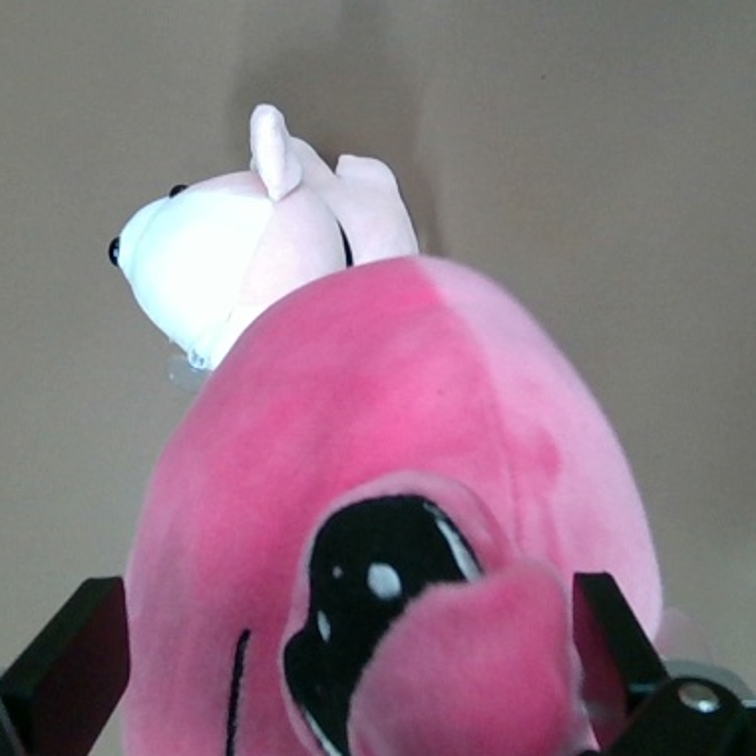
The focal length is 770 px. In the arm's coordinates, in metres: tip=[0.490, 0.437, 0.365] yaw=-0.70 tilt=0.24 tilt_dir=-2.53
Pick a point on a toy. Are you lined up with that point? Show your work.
Toy: pixel (396, 422)
Where the gripper would land: (350, 587)
Offset right in the image ≈ 0.010 m
Offset up in the image ≈ 0.032 m
Image right, in the arm's axes = (cos(yaw), sin(yaw)) = (cos(-0.70), sin(-0.70)) = (0.765, -0.644)
Image up, in the arm's axes = (-sin(yaw), cos(yaw)) = (0.644, 0.765)
Move = offset right × image right + offset up × image up = 0.010 × (0.765, -0.644) + 0.032 × (0.644, 0.765) = (0.028, 0.018) m
New position = tip + move = (0.490, 0.437) + (0.028, 0.018) = (0.518, 0.455) m
Length of the move = √(0.028² + 0.018²) = 0.033 m
Lined up (within 0.02 m)? 0.033 ≥ 0.02, so no
